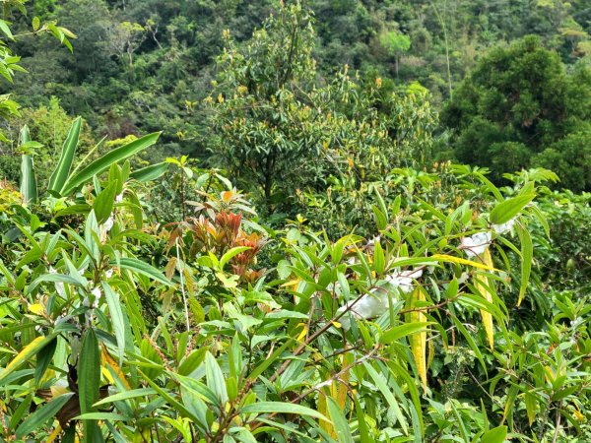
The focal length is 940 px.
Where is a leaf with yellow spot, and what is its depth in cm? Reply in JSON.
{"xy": [488, 296], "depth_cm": 169.2}
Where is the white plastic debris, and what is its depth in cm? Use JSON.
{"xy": [379, 296], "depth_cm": 154.3}
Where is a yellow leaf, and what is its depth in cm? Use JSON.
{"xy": [419, 336], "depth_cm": 159.2}
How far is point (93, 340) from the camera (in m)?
1.303
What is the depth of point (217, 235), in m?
1.908
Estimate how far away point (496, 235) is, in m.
1.587
